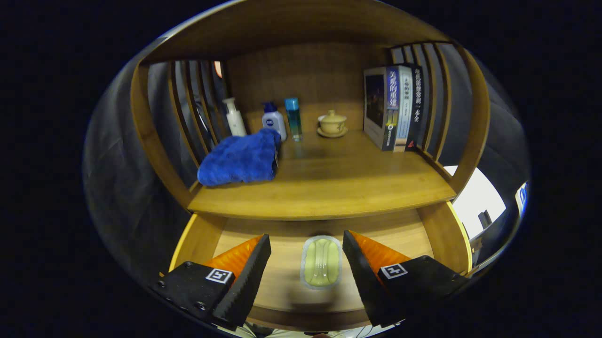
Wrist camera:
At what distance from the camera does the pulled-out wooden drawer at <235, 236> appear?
about 0.338 metres
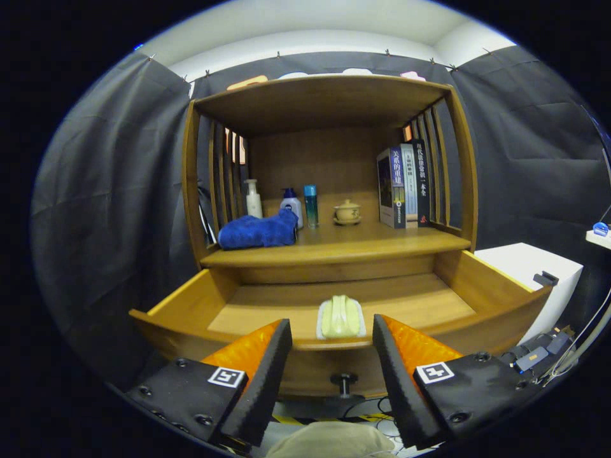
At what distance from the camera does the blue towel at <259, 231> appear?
about 0.453 metres
